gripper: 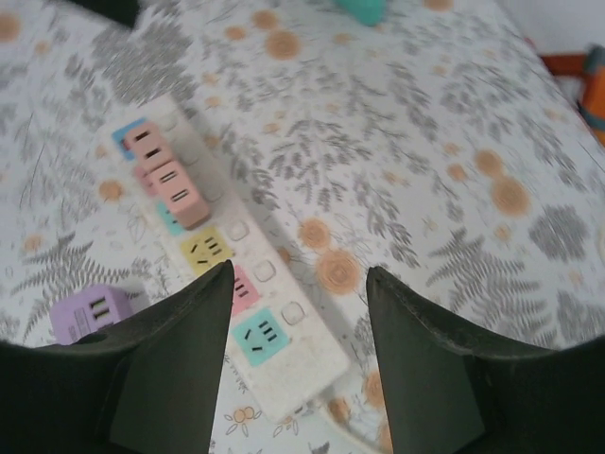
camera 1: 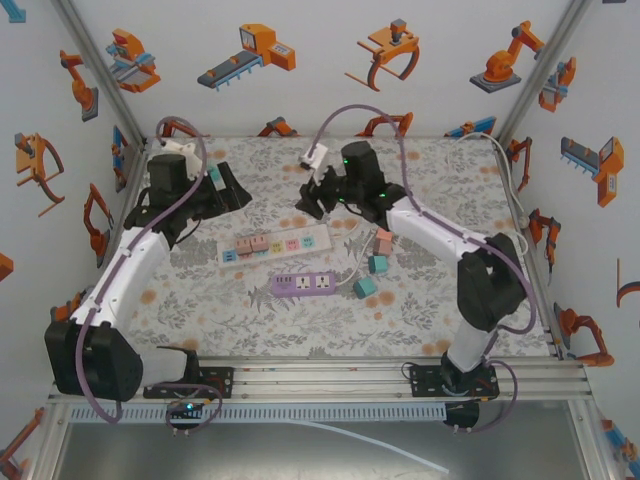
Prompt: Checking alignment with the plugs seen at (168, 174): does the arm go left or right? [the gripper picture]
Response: Hmm, left.

